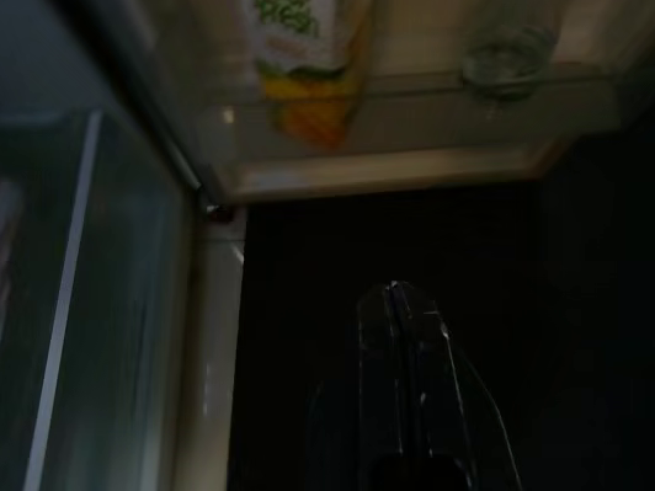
estimated depth of the spot at (233, 471):
635 millimeters
measured depth of the spot at (4, 330):
413 millimeters
the spot at (139, 411)-to-spot at (222, 199) depth gap:
119 millimeters
the spot at (436, 371) range from camera:
73 millimeters
